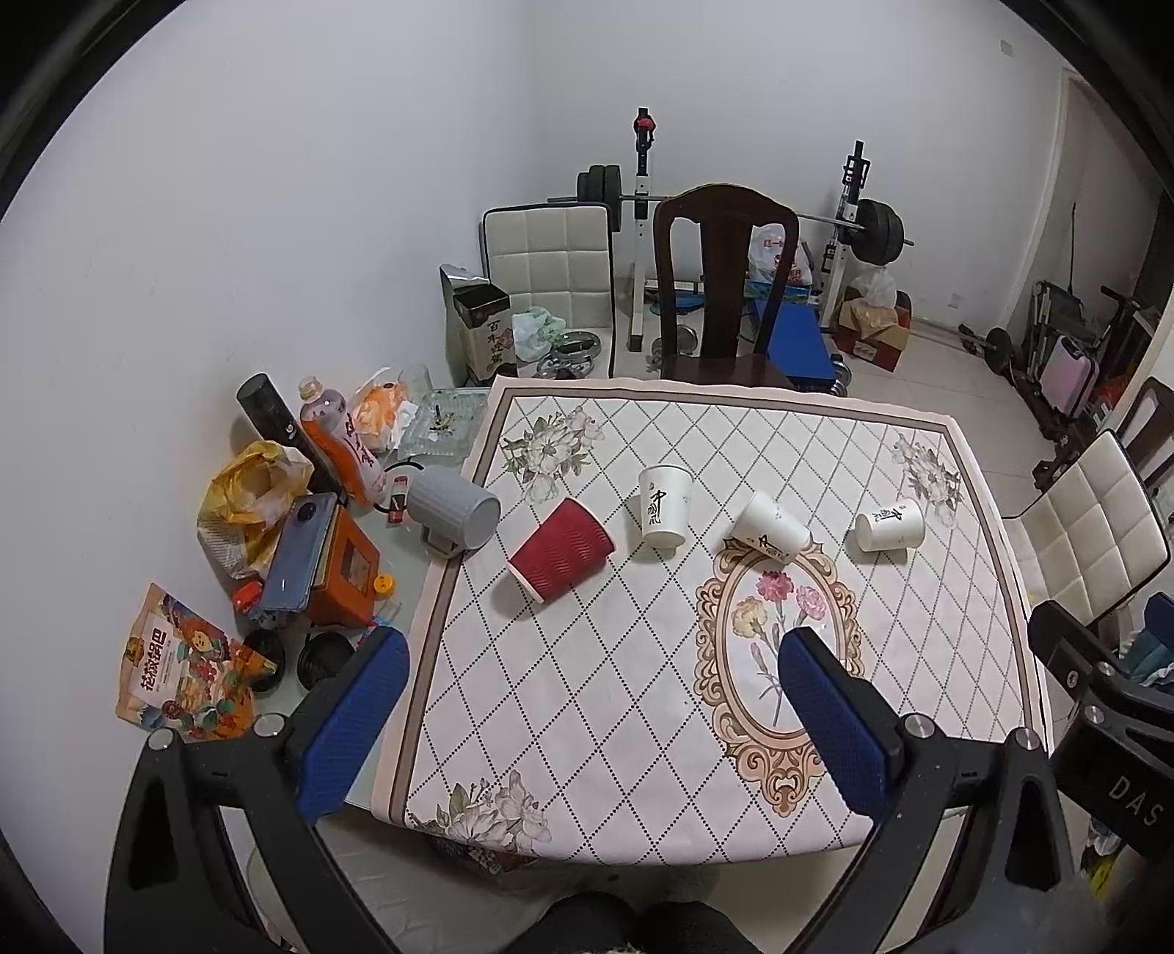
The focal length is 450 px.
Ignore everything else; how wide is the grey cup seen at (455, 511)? 125 millimetres.
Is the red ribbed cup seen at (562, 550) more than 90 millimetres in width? Yes.
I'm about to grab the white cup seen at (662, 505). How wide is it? 61 millimetres.
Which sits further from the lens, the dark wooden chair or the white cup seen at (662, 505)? The dark wooden chair.
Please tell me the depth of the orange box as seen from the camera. 459 millimetres.
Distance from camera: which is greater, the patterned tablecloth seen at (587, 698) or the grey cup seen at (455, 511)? The grey cup.
